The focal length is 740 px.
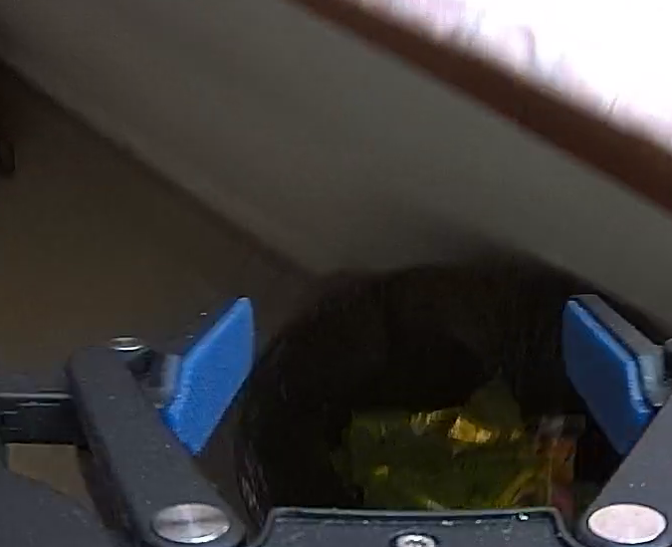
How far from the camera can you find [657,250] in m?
0.343

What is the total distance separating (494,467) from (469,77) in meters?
0.386

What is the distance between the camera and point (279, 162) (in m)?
0.561

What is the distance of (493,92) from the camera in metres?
0.218

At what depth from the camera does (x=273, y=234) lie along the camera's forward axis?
0.773 meters

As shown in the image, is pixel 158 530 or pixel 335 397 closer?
pixel 158 530

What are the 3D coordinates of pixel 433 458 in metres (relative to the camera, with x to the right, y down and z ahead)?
(0.070, 0.142, 0.550)

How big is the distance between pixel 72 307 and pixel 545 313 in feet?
1.952

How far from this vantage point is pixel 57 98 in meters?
0.850

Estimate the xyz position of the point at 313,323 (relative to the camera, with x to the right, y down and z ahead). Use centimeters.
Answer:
(-1.4, 3.1, 46.0)

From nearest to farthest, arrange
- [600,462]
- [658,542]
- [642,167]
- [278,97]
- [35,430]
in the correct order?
1. [658,542]
2. [35,430]
3. [642,167]
4. [278,97]
5. [600,462]

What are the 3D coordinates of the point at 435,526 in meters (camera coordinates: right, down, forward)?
(0.009, 0.024, 0.066)

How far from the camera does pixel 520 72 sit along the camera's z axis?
20.1 cm

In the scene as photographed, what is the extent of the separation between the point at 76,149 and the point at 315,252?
373 millimetres

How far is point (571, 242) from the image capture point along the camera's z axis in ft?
1.298

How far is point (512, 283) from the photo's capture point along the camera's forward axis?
1.493ft

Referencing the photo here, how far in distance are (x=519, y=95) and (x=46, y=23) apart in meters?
0.540

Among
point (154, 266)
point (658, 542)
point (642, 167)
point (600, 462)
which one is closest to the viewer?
point (658, 542)

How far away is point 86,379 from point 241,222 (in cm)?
72.5

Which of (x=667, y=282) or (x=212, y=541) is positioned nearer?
(x=212, y=541)

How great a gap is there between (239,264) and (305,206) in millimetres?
256

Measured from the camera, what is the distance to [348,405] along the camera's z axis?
0.566m
